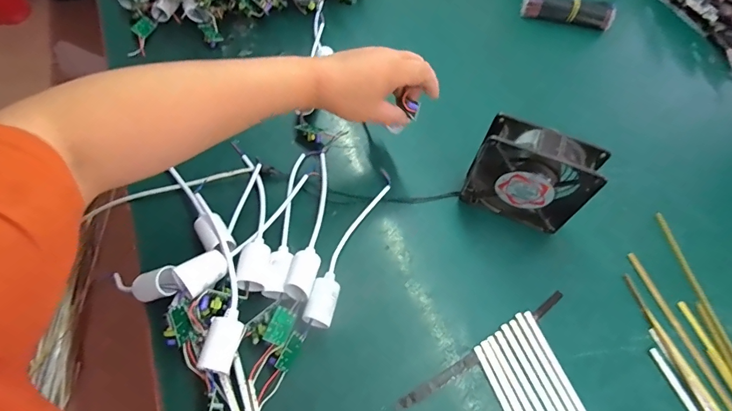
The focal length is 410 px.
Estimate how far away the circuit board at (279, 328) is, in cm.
38.0
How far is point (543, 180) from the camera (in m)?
0.43
